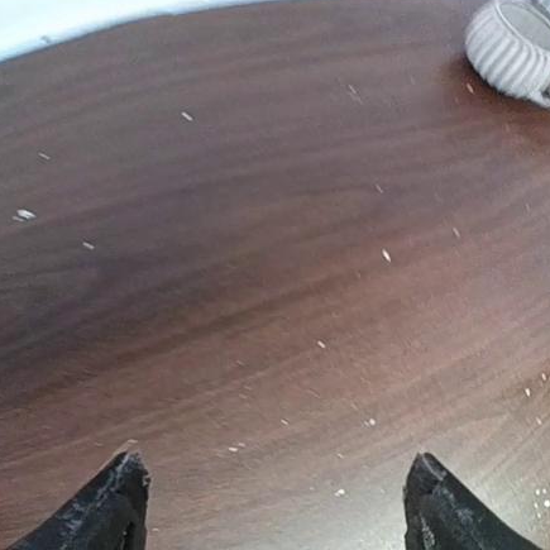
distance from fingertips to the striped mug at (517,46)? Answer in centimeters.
40.6

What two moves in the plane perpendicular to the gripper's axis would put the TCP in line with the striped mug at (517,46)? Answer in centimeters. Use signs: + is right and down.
(22.6, -13.8)

